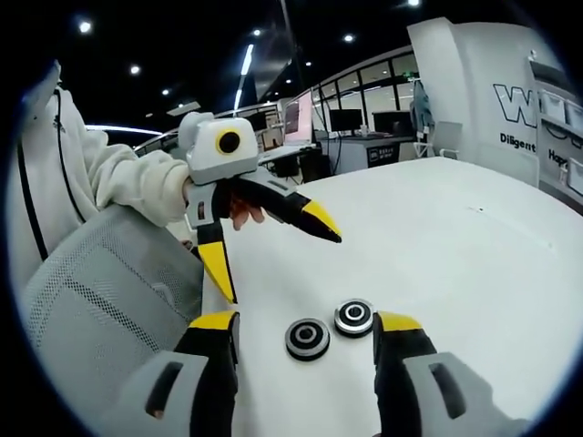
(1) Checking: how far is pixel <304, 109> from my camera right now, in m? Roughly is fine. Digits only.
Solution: 0.70
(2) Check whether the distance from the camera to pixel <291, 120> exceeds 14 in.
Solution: yes
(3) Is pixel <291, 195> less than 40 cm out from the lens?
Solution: yes
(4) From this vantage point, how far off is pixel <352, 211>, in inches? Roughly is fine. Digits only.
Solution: 16
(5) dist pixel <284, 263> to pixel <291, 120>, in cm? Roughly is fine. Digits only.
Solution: 80
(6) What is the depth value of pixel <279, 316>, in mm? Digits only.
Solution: 204
